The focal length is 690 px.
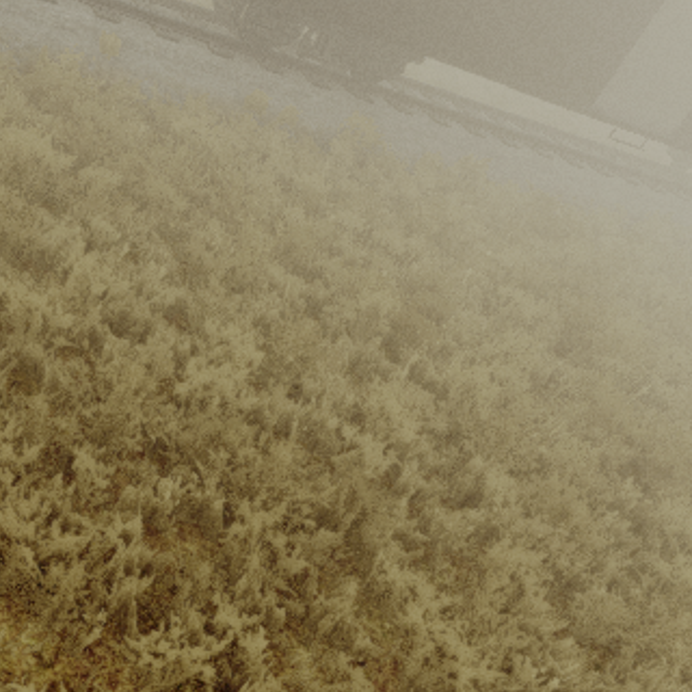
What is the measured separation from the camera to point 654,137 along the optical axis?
1681 centimetres

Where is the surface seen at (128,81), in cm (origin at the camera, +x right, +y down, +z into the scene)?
(-317, -376, 985)

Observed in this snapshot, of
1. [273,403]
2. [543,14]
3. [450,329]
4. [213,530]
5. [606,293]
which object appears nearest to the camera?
[213,530]

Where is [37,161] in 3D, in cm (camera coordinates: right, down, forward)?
(-328, -195, 704)

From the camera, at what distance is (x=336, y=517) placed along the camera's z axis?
4887mm

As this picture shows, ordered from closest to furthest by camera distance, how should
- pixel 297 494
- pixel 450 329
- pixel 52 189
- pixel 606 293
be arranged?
pixel 297 494
pixel 52 189
pixel 450 329
pixel 606 293

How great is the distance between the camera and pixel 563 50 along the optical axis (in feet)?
46.9

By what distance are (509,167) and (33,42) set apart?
374 inches

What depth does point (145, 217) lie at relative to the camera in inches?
267

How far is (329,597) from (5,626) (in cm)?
201

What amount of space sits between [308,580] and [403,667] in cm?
79

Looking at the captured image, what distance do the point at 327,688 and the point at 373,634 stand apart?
2.80ft

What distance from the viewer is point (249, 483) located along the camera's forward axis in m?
4.60

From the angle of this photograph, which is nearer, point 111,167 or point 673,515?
point 673,515

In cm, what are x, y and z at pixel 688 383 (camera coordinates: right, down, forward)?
(446, 58, 1032)

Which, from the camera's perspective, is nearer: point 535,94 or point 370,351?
point 370,351

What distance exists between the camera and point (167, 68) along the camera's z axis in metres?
10.7

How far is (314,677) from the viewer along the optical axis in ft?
13.3

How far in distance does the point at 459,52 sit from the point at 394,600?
11158mm

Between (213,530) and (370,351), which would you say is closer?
(213,530)

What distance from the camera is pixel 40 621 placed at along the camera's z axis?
3.18 metres

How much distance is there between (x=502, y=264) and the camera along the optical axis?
10.6m

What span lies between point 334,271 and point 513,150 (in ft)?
29.9
